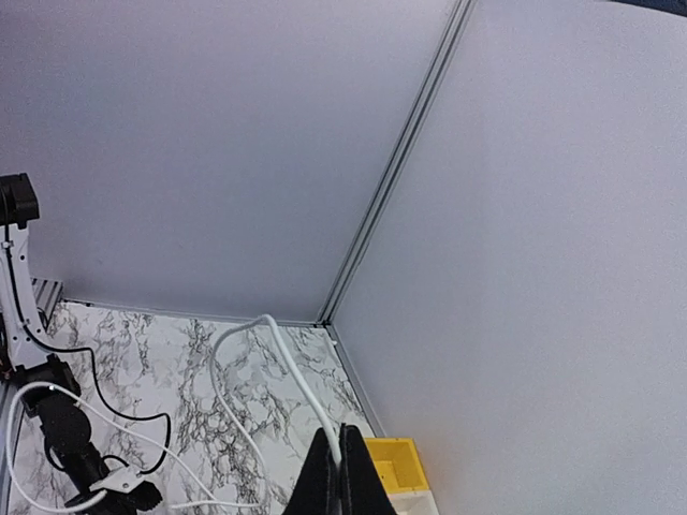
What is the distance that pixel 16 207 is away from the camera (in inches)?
12.41

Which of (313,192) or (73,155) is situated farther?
(313,192)

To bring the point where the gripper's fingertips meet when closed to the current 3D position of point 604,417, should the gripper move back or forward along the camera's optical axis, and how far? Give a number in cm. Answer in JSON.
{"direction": "forward", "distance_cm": 26.8}

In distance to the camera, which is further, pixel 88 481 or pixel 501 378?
pixel 501 378

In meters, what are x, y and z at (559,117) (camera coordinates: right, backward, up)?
(0.358, -0.488, 0.219)

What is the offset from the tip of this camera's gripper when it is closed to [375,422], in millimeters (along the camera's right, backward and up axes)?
(89, -680, -324)

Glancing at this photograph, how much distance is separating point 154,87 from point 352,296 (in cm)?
69.2

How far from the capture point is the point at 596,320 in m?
0.406

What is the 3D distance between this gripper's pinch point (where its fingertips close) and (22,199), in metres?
0.454

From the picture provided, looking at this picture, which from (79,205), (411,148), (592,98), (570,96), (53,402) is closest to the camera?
(53,402)

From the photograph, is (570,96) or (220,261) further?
(220,261)

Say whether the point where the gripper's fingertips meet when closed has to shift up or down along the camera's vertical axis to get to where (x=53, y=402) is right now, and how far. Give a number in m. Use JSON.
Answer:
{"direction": "down", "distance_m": 0.109}

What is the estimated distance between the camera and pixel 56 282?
73.4cm

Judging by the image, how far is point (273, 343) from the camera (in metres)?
0.882

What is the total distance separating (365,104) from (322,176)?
193 millimetres

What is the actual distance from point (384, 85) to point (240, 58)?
12.65 inches

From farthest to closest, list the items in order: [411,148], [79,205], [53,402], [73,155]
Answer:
1. [411,148]
2. [79,205]
3. [73,155]
4. [53,402]

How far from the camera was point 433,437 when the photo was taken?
0.629 m

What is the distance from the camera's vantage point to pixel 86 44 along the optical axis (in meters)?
0.513

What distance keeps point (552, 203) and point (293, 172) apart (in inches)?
21.27

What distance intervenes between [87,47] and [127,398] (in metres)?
0.670

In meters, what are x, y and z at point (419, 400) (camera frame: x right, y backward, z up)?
(0.167, -0.684, -0.289)

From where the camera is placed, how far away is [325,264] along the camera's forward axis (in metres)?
0.986

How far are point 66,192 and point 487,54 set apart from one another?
934mm

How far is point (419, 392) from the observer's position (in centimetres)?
69.2

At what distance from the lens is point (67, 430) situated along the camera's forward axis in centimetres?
29.7

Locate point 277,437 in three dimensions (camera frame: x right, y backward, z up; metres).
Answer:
(-0.111, -0.654, -0.353)
